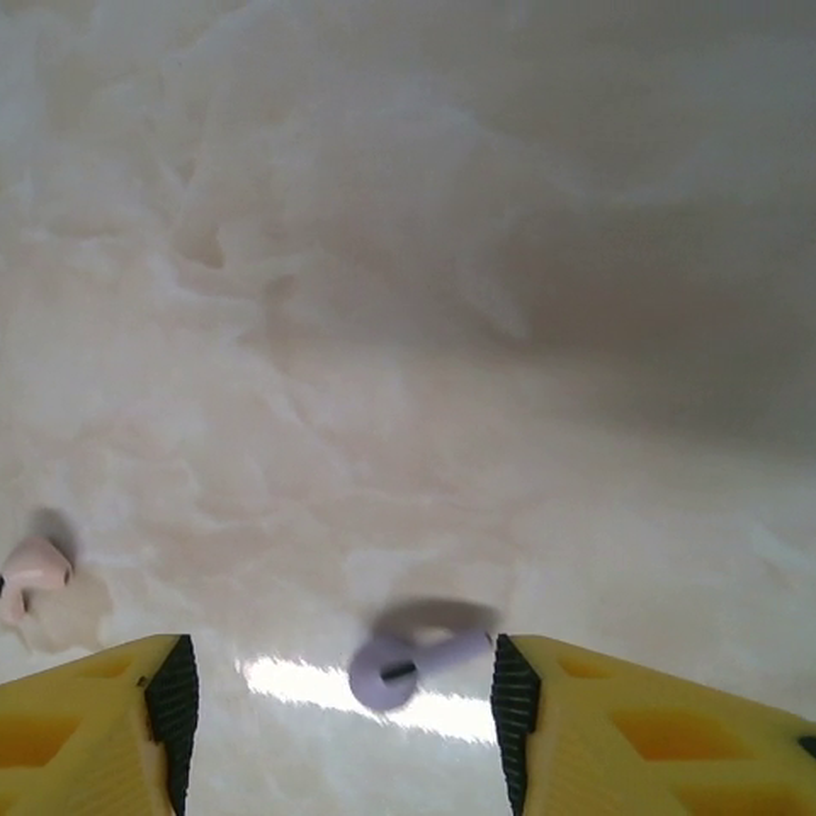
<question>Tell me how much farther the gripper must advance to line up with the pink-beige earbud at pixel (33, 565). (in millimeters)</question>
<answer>71 millimeters or so.</answer>
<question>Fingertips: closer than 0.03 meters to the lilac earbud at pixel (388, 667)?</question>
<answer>No</answer>
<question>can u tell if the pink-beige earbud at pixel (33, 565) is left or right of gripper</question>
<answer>I'm going with left.</answer>
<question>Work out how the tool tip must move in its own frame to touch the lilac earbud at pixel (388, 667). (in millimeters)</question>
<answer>In the end effector's own frame, reaching the lilac earbud at pixel (388, 667) takes a move of 9 millimeters right, 35 millimeters down and 33 millimeters forward.</answer>
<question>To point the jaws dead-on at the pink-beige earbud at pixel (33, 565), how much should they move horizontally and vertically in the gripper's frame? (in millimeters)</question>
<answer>It's 81 millimeters left and 39 millimeters down in the gripper's frame.</answer>
